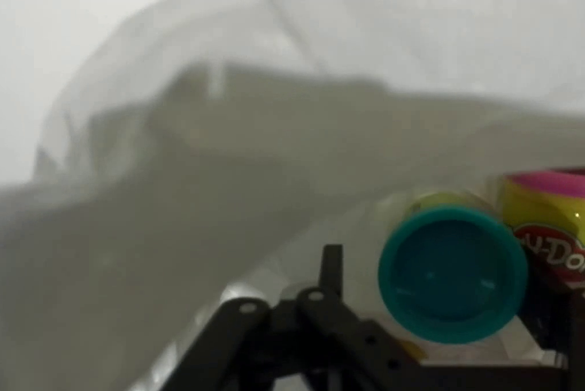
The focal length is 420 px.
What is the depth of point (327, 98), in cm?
18.9
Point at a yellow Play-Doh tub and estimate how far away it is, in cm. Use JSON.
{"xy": [558, 230], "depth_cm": 15.7}
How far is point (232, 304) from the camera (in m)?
0.114
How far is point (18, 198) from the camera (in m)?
0.219
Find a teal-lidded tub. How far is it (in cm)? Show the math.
Position in the image: (453, 276)
Endpoints: (399, 323), (501, 222)
Apparent span = √((501 − 399)² + (323 − 222)²) = 144 px
Actual span ≈ 5.3 cm
Distance = focal length × actual span / apparent span = 420 × 5.3 / 144 = 15.5 cm
